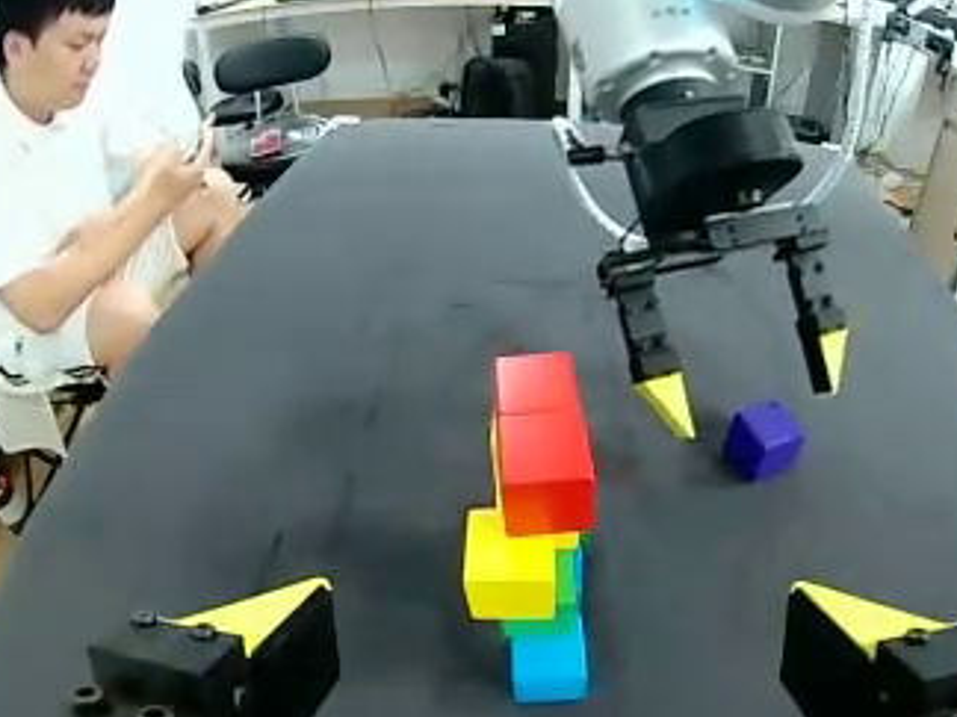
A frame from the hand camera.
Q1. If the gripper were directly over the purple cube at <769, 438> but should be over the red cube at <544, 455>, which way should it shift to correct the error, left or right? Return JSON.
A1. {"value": "left"}

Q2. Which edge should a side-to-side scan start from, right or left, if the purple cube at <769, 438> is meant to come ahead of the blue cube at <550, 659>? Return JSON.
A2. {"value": "right"}

